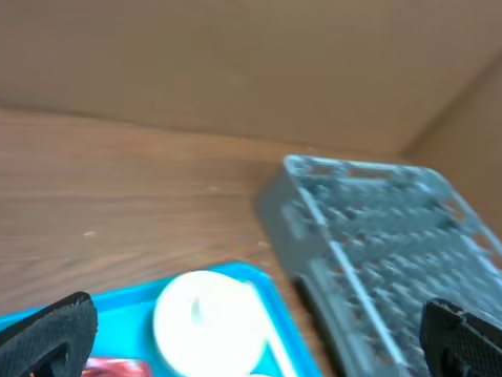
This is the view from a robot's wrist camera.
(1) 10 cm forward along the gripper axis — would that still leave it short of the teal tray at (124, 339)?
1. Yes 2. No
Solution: 1. Yes
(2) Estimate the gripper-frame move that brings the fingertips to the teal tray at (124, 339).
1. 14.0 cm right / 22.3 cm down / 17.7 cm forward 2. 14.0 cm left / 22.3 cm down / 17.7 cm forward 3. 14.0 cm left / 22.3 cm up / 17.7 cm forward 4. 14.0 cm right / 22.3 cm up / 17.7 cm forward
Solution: 2. 14.0 cm left / 22.3 cm down / 17.7 cm forward
